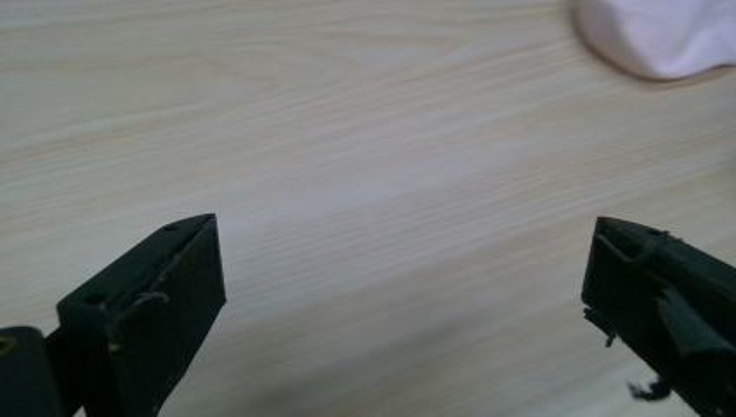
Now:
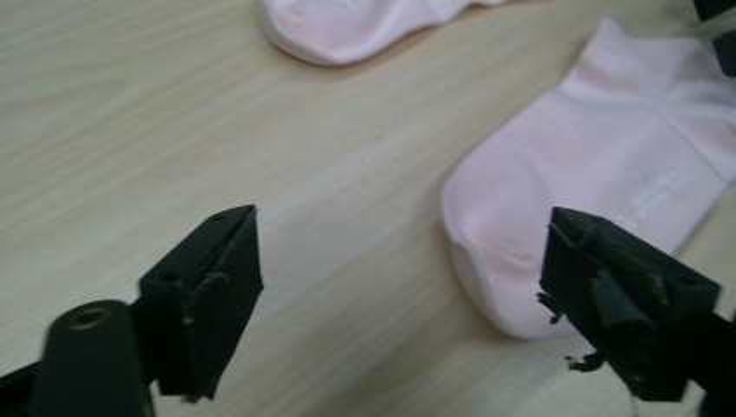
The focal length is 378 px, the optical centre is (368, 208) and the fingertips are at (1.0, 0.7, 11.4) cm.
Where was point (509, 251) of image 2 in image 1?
out of view
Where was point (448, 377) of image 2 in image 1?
out of view
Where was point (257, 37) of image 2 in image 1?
[571, 34]
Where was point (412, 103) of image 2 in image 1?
[721, 129]
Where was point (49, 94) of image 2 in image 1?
[397, 35]
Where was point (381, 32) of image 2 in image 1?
[687, 56]
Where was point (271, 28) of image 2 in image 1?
[601, 25]
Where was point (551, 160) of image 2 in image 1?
out of view
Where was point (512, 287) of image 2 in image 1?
out of view
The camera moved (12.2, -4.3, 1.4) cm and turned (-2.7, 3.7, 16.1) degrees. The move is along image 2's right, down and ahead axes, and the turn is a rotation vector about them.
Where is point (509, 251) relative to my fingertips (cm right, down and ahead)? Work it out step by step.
Match in image 1: out of view, so can't triangulate
Depth by eye ≈ 13.9 cm
Right of the camera = (x - centre x) · depth / focal length = (509 - 368) · 13.9 / 378 = 5.2 cm
Down from the camera = (y - centre y) · depth / focal length = (251 - 208) · 13.9 / 378 = 1.6 cm
From the fingertips = (right, down, depth) - fingertips = (5.2, 1.6, 13.9) - (1.0, 0.7, 11.4) = (4.2, 0.9, 2.5) cm
Between the fingers? no
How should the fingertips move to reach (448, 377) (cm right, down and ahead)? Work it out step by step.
Match in image 1: out of view, so can't triangulate
Depth by eye ≈ 12.6 cm
Right of the camera = (x - centre x) · depth / focal length = (448 - 368) · 12.6 / 378 = 2.7 cm
Down from the camera = (y - centre y) · depth / focal length = (377 - 208) · 12.6 / 378 = 5.6 cm
From the fingertips = (right, down, depth) - fingertips = (2.7, 5.6, 12.6) - (1.0, 0.7, 11.4) = (1.7, 4.9, 1.2) cm
Between the fingers? no
